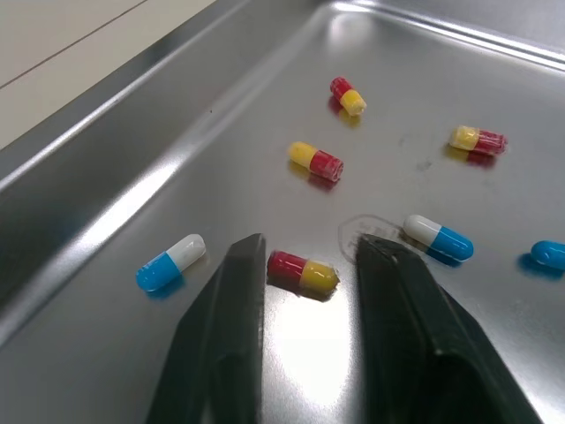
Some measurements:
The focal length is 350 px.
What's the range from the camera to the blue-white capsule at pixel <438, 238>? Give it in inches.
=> roughly 4.0 inches
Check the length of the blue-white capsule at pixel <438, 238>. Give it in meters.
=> roughly 0.021 meters
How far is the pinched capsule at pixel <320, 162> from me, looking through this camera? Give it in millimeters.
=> roughly 118 millimeters
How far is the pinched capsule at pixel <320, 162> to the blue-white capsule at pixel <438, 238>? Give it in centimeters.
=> roughly 4.4 centimeters
